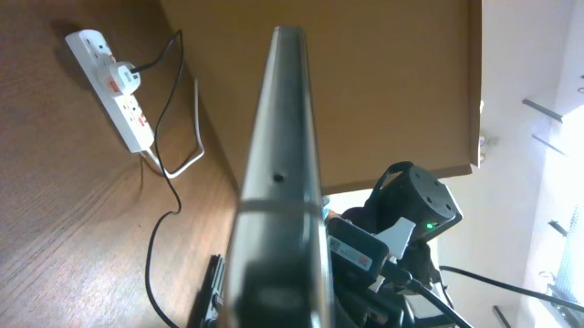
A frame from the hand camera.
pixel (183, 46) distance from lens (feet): 2.8
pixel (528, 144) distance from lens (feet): 9.0
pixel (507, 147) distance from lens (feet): 9.1
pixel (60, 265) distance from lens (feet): 1.2
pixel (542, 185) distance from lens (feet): 9.4
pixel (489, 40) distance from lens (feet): 7.9
